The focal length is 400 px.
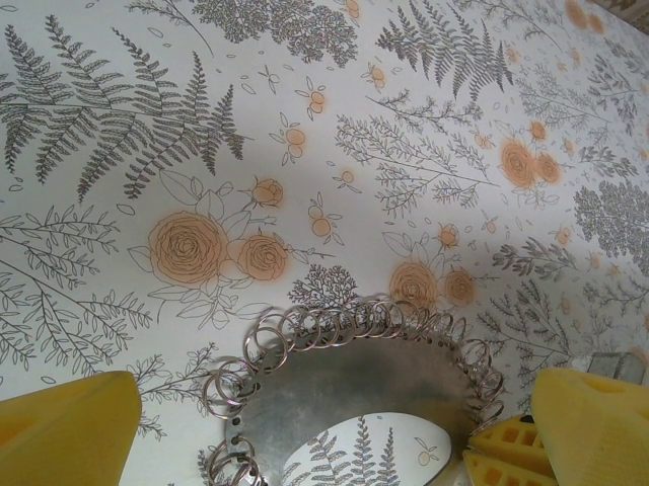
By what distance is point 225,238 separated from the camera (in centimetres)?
21.9

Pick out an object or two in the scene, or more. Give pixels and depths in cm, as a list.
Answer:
- plate (355, 380): 23.4 cm

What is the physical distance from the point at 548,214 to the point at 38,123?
0.379 meters

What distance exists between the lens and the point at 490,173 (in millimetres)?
332

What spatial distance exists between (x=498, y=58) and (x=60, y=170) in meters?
0.377

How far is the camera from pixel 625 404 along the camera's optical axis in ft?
0.234

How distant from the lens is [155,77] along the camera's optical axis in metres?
0.223

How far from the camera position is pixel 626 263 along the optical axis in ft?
1.286

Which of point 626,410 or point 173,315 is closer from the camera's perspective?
point 626,410

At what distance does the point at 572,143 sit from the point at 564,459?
0.404m

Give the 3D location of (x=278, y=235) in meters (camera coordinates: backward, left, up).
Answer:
(-0.234, 0.029, 0.005)

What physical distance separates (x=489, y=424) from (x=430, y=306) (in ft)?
0.301

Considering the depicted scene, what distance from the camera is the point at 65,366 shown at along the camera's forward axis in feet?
0.571

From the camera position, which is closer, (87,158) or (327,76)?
(87,158)

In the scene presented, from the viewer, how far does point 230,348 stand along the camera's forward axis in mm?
207

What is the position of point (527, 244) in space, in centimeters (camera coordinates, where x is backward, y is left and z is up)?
(-33.2, -16.9, -0.1)

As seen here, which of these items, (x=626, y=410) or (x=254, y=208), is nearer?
(x=626, y=410)

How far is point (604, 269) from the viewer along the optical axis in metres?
0.374
